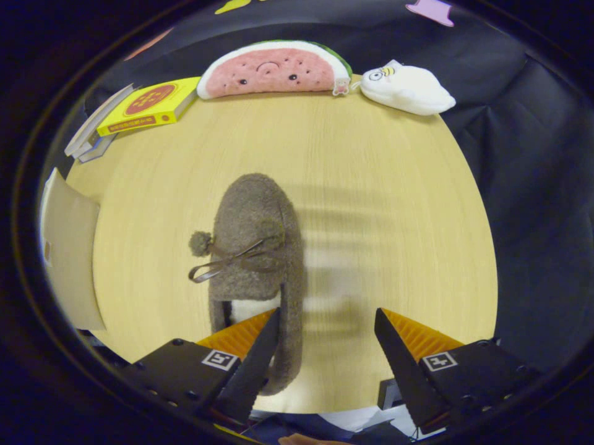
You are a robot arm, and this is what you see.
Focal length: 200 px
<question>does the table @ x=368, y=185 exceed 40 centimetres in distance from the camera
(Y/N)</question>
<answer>N</answer>
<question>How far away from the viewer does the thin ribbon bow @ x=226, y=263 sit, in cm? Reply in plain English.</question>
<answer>The z-distance from the camera to the thin ribbon bow @ x=226, y=263 is 14.8 centimetres.</answer>
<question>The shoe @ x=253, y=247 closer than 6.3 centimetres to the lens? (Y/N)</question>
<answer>N</answer>
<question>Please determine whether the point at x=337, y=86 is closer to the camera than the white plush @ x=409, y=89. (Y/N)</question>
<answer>N</answer>
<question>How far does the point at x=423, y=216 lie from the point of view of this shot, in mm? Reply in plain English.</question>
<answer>Along the camera's viewing axis, the point at x=423, y=216 is 223 millimetres out.</answer>
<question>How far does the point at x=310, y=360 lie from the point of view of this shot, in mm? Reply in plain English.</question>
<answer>Along the camera's viewing axis, the point at x=310, y=360 is 167 millimetres out.</answer>
